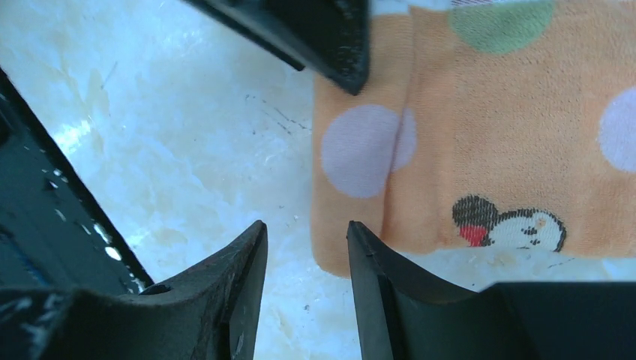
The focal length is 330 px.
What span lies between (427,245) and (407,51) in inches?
4.08

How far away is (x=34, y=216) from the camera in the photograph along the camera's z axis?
0.720 ft

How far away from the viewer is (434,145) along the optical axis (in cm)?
17.0

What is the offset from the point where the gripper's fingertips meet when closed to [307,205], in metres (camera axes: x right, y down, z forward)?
(-0.002, -0.006, 0.051)

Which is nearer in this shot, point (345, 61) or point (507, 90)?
point (345, 61)

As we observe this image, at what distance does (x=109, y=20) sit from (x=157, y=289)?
18.8cm

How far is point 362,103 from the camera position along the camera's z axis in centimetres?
16.5

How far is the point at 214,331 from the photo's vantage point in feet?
0.221

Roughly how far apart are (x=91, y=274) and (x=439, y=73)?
258 millimetres

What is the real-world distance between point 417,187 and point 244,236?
10.1 centimetres

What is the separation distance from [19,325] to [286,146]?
0.546 ft

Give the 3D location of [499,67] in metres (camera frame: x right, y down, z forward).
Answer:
(0.090, -0.057, 0.159)

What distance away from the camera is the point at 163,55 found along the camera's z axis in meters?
0.190

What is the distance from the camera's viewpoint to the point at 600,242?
0.549 feet

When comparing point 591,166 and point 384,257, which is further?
point 591,166

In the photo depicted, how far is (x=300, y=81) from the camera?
18.5 cm

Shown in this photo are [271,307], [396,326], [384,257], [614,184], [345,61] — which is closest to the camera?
[396,326]

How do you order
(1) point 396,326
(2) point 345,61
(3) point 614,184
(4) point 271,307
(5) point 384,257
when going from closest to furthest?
(1) point 396,326, (5) point 384,257, (2) point 345,61, (3) point 614,184, (4) point 271,307

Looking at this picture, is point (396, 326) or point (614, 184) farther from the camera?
point (614, 184)

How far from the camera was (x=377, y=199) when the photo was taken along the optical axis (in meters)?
0.180

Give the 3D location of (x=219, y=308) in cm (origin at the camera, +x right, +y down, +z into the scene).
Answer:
(-2.2, 2.8, 7.1)

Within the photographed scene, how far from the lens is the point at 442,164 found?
173 mm

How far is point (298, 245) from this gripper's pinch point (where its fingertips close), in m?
0.061

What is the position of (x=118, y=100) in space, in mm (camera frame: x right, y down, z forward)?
(-124, -51, 199)

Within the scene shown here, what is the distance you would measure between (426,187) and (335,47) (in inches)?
3.58

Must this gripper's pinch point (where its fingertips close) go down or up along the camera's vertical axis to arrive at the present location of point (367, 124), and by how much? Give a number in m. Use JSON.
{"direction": "up", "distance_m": 0.050}

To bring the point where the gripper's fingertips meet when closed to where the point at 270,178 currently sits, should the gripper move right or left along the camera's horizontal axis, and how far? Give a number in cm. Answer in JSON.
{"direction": "left", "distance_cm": 2.5}
